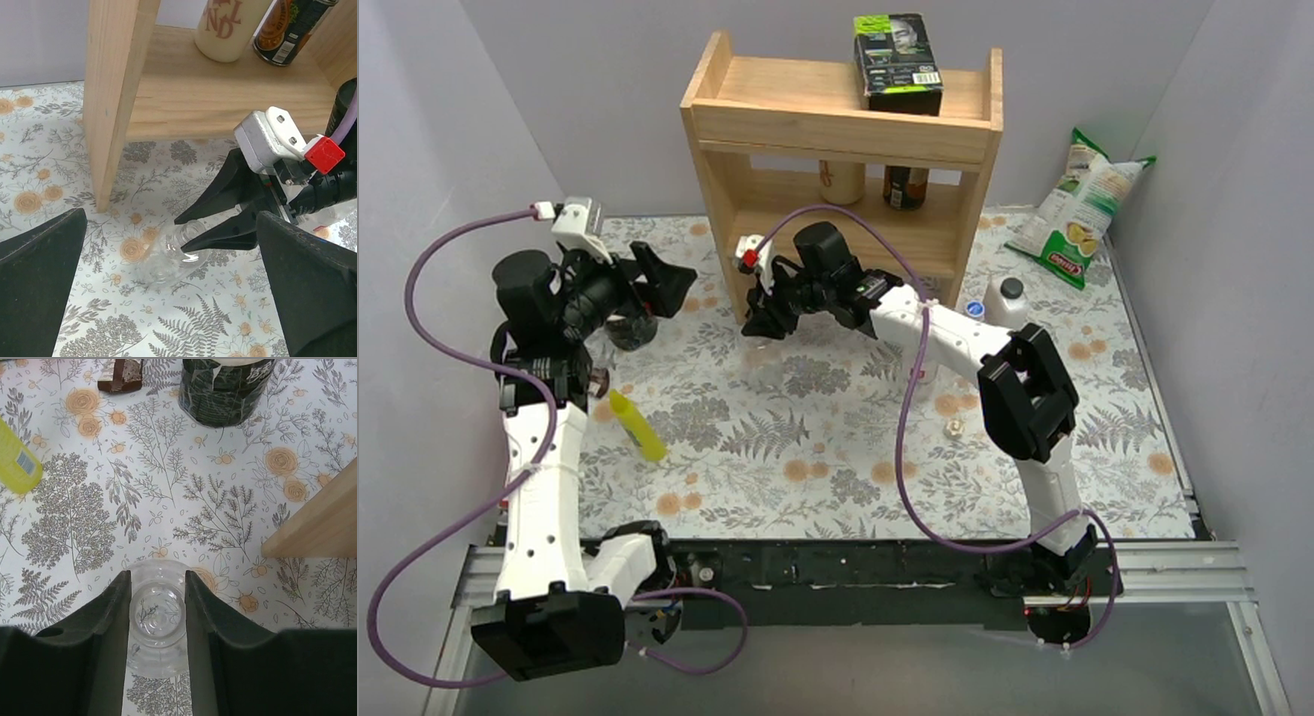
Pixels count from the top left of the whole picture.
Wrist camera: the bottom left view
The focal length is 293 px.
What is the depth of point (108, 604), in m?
0.10
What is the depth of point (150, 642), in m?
0.29
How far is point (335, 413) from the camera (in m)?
0.37
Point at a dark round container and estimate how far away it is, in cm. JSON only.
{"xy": [224, 385], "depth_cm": 29.8}
